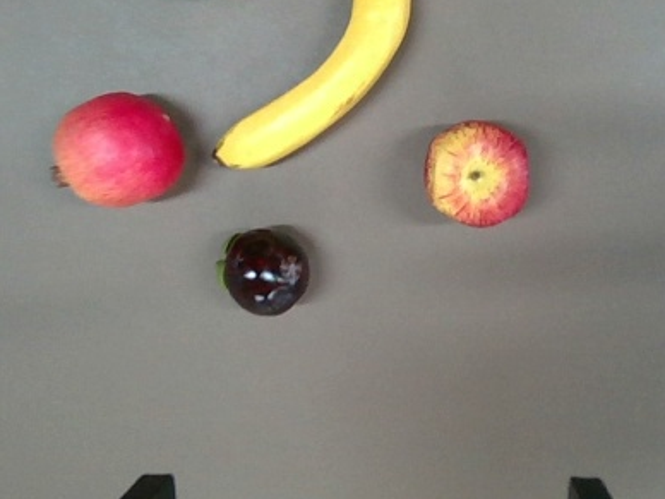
how wide would u say the apple at <479, 163> is
A. 7 cm
B. 20 cm
C. 12 cm

A. 7 cm

Estimate the distance between the camera and the apple at <479, 163>.
A. 42 cm
B. 90 cm

A. 42 cm

If I'm looking through this camera, how far away is the banana?
A. 23 cm
B. 85 cm
C. 44 cm

C. 44 cm

